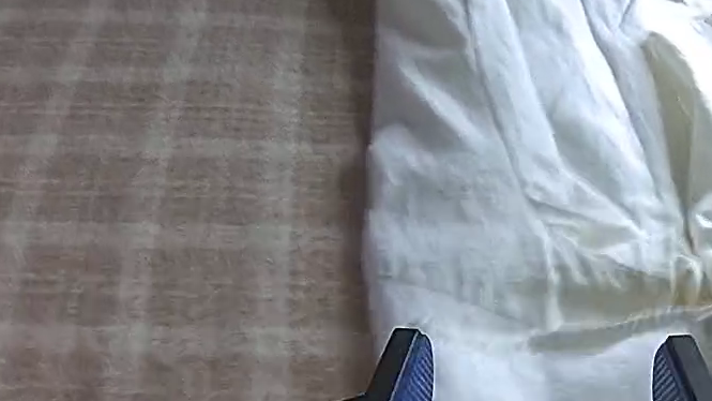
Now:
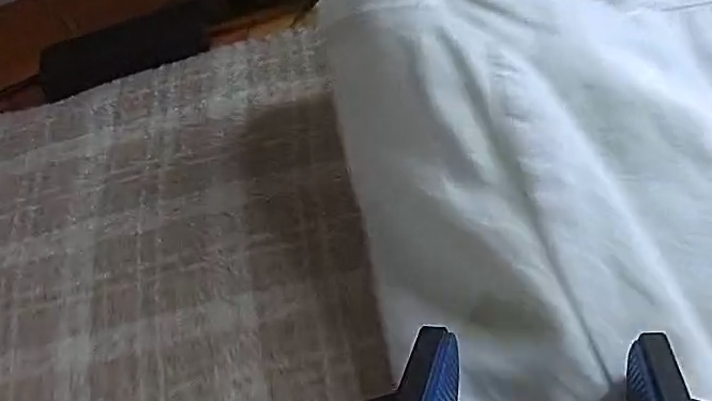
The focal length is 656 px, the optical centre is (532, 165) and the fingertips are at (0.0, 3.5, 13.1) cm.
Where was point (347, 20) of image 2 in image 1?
out of view
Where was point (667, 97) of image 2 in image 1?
[555, 4]
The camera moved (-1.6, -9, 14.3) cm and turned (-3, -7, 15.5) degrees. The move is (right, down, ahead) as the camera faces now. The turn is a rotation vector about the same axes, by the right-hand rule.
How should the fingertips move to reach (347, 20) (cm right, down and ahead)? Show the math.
Match in image 1: out of view, so can't triangulate
Depth ≈ 15.9 cm
Right of the camera ≈ -4.7 cm
Down from the camera ≈ -3.7 cm
From the fingertips = (right, down, depth) − fingertips = (-4.7, -3.7, 15.9) − (0.0, 3.5, 13.1) = (-4.7, -7.2, 2.8) cm
If I closed now, would that point be between the fingertips? no
